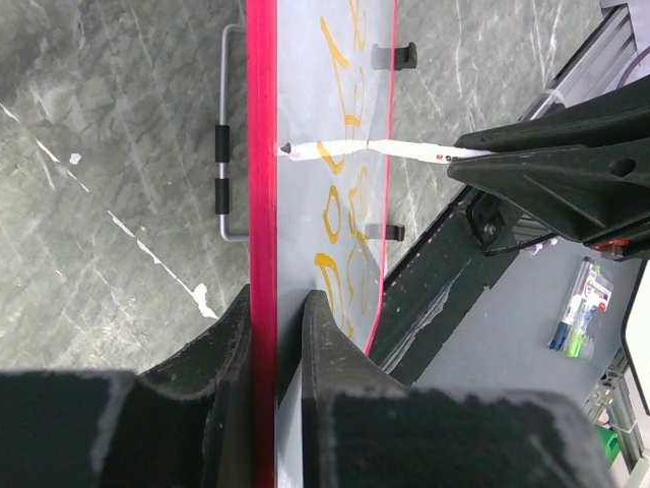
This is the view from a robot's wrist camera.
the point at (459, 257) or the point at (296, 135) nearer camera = the point at (296, 135)
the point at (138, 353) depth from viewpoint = 30.9 centimeters
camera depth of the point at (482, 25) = 45.4 centimeters
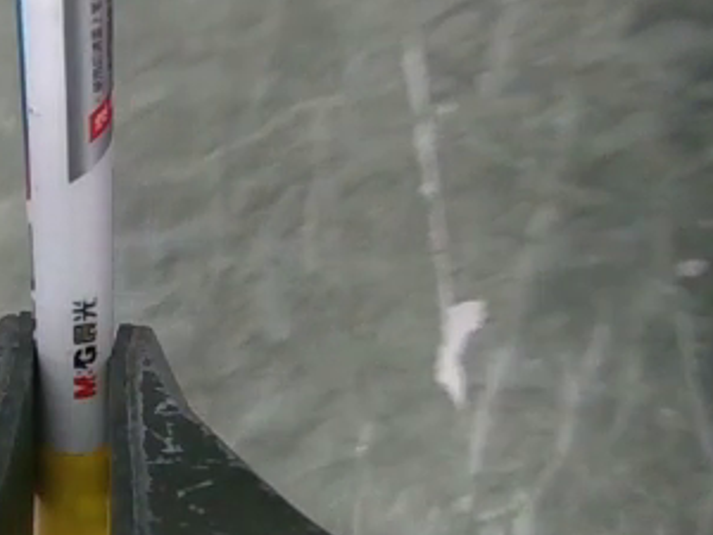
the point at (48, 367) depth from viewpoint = 12.3 centimeters
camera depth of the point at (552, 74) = 33.9 centimeters
